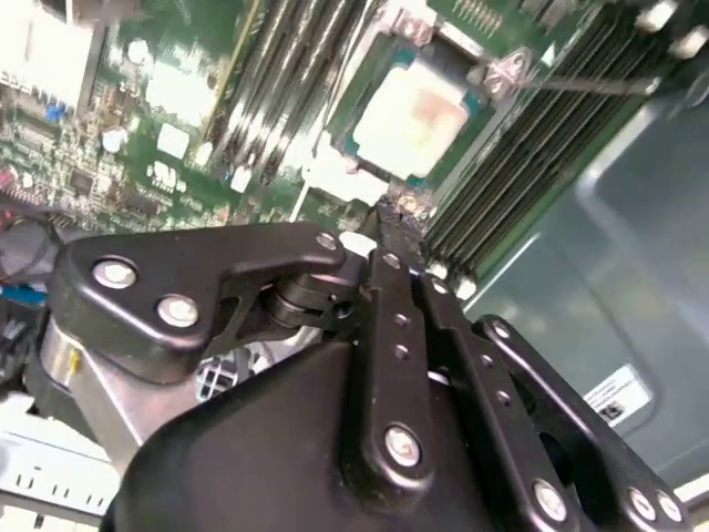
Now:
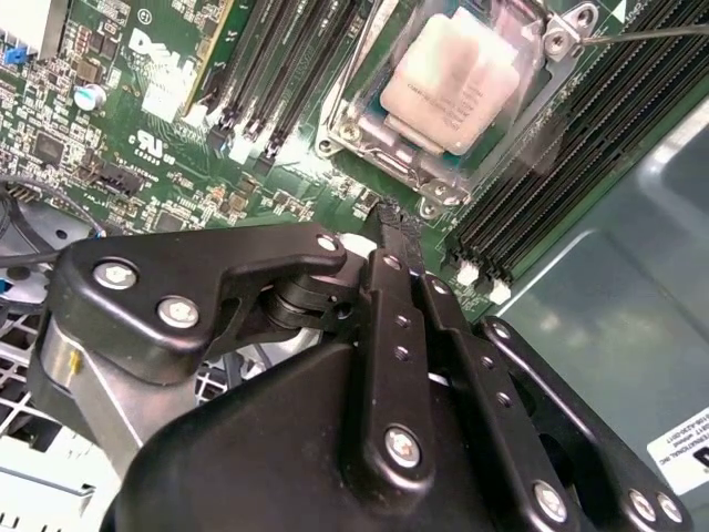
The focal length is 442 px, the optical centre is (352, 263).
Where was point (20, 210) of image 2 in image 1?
[57, 233]
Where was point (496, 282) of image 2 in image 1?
[462, 280]
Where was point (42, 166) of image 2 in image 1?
[75, 197]
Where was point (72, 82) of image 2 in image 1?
[100, 129]
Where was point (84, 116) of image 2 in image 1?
[110, 156]
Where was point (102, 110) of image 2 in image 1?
[124, 150]
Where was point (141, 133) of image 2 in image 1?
[157, 167]
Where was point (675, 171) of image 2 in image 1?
[605, 184]
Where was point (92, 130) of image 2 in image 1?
[116, 166]
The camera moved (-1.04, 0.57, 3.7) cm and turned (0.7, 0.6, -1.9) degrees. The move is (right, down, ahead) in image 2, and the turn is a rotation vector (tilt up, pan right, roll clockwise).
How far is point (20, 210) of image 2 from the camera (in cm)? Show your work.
Match in image 1: (57, 233)
Lens distortion: small
Corrected for the turn = (57, 233) rotated by (-0.7, -0.6, 1.9) degrees = (52, 228)
Shift in x = 52 - 20 = 32 px
Pixels from centre = 52 - 352 = -300 px
Depth = (focal length * move right - pixels from centre * move ahead) / shift = (442 * (-1.04) - (-300) * 3.7) / 32 = (-459.68 - (-1110)) / 32 = 650.32 / 32 = 20.3 cm
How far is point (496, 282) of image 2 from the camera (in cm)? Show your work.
Match in image 1: (462, 280)
Lens distortion: small
Corrected for the turn = (462, 280) rotated by (-0.7, -0.6, 1.9) degrees = (456, 289)
Shift in x = 456 - 496 = -40 px
Pixels from centre = 456 - 352 = 104 px
Depth = (focal length * move right - pixels from centre * move ahead) / shift = (442 * (-1.04) - 104 * 3.7) / (-40) = (-459.68 - 384.8) / (-40) = -844.48 / (-40) = 21.1 cm
